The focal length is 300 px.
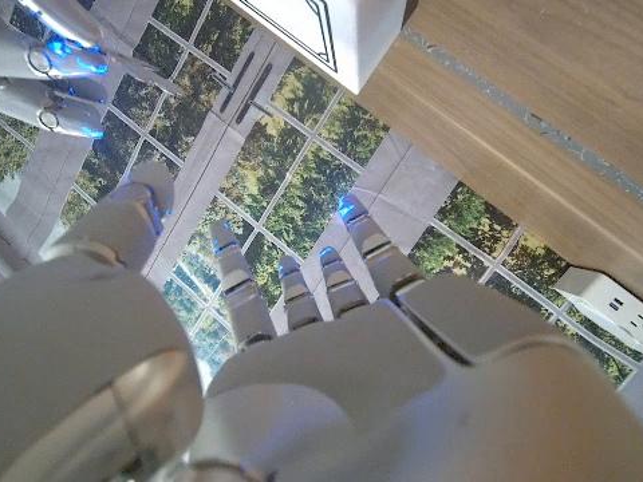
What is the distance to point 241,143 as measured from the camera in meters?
0.594

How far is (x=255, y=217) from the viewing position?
0.593 meters

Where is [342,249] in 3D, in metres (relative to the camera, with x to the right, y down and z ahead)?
(0.036, 0.016, 0.565)

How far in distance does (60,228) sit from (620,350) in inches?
44.62

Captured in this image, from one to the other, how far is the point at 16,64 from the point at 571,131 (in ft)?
1.241

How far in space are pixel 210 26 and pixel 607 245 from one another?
2.393 feet

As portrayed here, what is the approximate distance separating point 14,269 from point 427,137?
38.81 inches

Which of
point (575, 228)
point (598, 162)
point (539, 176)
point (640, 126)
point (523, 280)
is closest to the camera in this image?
point (640, 126)

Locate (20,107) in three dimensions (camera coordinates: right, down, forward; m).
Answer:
(-0.176, -0.072, 0.163)

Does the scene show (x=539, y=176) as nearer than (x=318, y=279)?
Yes

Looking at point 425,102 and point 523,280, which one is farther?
point 523,280

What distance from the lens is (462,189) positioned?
0.542 metres

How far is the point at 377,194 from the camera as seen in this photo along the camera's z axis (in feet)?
1.831

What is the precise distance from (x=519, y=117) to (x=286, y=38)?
223 mm

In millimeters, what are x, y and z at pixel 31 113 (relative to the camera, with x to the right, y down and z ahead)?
(-172, -70, 166)

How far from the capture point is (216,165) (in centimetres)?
60.4

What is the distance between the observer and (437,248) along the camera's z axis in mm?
546

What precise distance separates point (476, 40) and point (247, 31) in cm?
49.1

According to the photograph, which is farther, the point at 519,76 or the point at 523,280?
the point at 523,280

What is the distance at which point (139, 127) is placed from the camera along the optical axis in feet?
2.077

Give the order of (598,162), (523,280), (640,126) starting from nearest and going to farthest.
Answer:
(640,126)
(598,162)
(523,280)

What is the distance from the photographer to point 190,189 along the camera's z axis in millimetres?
614

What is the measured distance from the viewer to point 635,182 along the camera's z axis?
271 mm
